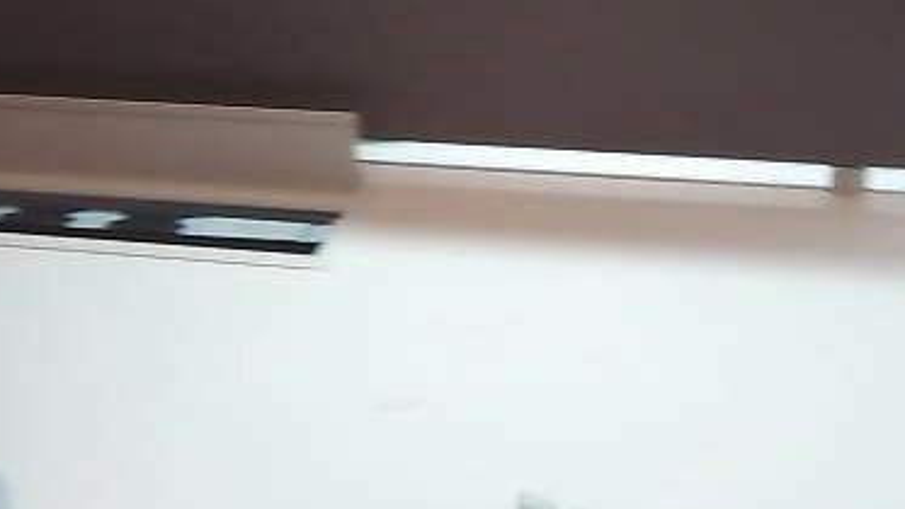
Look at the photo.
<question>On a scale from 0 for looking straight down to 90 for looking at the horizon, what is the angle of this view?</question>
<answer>62°.</answer>
